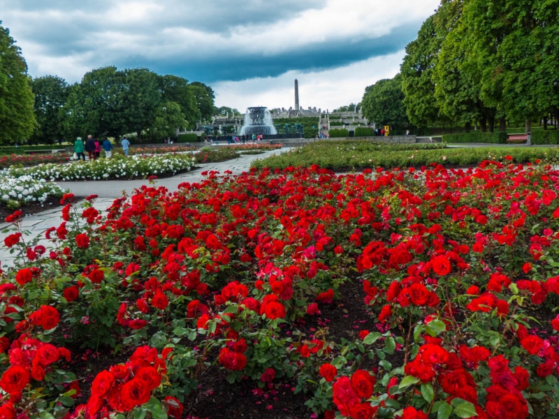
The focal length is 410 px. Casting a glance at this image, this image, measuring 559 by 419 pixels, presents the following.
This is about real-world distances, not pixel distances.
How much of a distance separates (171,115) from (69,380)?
50.3m

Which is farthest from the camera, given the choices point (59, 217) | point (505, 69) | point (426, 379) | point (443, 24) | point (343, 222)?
point (443, 24)

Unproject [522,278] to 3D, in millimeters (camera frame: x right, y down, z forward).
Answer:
(2178, 624, 3678)

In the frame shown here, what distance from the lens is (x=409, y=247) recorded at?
9.30 feet

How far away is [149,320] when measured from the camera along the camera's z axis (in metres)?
2.57

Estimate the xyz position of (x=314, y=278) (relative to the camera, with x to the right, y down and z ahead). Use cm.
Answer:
(25, 50, 300)

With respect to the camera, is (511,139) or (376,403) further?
(511,139)

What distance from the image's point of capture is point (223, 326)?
208 centimetres

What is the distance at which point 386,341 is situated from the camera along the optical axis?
1.68 m

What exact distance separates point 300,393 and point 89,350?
58.0 inches

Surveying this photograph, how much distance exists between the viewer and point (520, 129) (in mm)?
52469

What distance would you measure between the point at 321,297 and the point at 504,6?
24984mm

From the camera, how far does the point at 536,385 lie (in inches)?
64.3

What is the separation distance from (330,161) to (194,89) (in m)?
60.9

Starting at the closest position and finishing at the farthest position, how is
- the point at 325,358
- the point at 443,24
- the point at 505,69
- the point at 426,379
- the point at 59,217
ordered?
the point at 426,379 < the point at 325,358 < the point at 59,217 < the point at 505,69 < the point at 443,24

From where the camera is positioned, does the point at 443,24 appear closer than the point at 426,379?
No

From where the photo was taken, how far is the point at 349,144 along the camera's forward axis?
21.0 meters

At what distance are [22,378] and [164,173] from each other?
13376mm

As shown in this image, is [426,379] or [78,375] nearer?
[426,379]

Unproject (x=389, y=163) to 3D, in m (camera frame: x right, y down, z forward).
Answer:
(3.42, -1.42, 12.73)

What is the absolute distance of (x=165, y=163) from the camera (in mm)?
14273

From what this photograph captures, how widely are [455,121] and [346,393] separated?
35524mm

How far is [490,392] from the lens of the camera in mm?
1334
